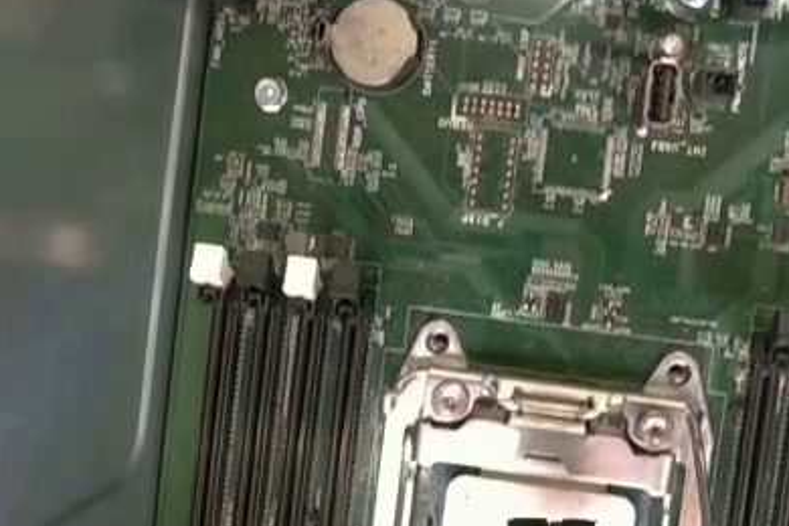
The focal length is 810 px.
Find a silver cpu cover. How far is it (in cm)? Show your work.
Location: (484, 448)
Opposite edges: (378, 467), (704, 500)
Apparent size = sqrt((704 - 378)**2 + (500 - 467)**2) = 328 px
Physical size ~ 7.6 cm
Depth = focal length * physical size / apparent size = 810 * 7.6 / 328 = 18.8 cm
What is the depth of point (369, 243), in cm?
18.8
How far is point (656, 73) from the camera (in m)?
0.174
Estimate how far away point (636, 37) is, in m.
0.184
